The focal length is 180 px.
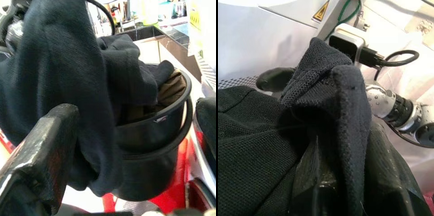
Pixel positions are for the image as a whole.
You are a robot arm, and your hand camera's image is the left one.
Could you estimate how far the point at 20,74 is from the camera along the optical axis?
0.404ft

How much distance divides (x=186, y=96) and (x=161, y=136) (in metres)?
0.081

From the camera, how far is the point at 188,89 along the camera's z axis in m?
0.317

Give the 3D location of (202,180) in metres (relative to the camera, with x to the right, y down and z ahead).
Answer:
(0.225, 0.174, 0.421)

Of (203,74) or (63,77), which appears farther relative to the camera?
(203,74)

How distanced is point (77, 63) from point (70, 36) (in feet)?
0.052

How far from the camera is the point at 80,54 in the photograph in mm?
109

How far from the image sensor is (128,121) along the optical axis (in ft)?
0.965

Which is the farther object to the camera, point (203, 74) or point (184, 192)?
point (184, 192)

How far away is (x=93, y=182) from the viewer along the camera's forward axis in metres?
0.185

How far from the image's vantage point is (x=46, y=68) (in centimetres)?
11.4

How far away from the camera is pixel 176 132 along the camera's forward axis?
33.6cm

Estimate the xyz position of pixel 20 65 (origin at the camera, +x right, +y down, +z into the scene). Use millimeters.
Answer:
(-55, -27, 120)

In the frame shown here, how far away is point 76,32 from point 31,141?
69mm

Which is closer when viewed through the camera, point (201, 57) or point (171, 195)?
point (201, 57)

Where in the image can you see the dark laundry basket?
(158, 135)

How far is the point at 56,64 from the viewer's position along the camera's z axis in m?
0.111

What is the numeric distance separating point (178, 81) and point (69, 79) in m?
0.274
